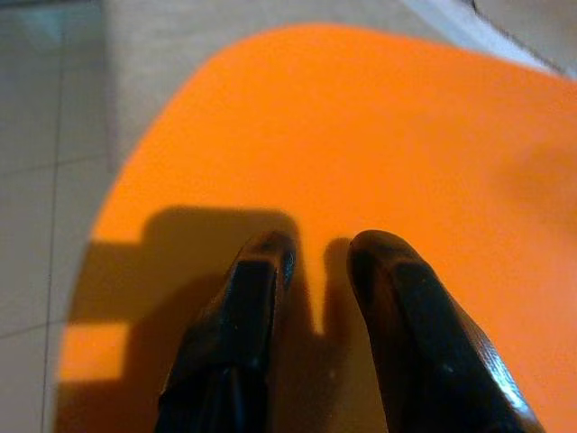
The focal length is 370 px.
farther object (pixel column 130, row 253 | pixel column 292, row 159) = Pixel column 292, row 159
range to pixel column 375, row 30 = 0.215 meters
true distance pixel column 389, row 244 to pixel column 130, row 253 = 0.075 meters
